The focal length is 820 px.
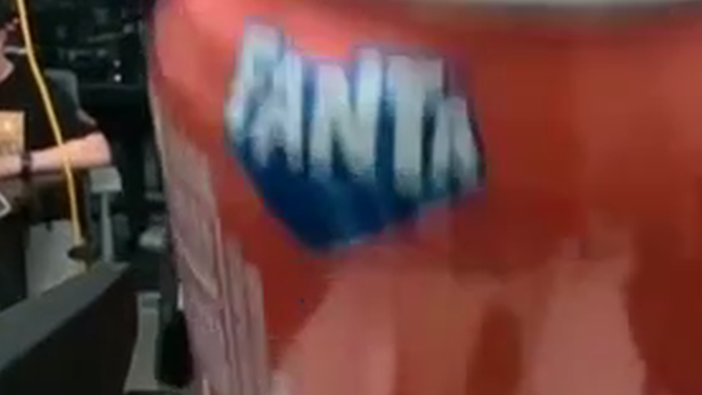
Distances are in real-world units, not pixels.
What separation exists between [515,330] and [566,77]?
0.022 metres

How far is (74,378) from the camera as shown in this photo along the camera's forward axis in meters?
0.089

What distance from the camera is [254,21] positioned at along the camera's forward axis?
0.065 m

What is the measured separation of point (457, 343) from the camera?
72mm

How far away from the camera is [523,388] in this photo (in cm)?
7.4

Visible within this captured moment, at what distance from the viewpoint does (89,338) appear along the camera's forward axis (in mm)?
92

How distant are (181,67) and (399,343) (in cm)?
3.1

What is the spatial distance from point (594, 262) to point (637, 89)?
0.015 m

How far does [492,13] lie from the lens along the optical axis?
0.060m

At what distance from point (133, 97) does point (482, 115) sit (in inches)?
132.46

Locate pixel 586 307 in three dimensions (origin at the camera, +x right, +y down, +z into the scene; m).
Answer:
(0.020, 0.009, 0.071)

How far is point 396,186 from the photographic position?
65mm

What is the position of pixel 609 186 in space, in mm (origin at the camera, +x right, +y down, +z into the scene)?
(21, -1, 65)

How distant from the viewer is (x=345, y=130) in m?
0.064

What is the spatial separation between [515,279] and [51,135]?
2324mm

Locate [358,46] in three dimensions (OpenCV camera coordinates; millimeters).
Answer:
(1, -12, 62)

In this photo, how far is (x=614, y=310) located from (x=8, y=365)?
5.5 centimetres

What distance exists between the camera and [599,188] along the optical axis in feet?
0.214
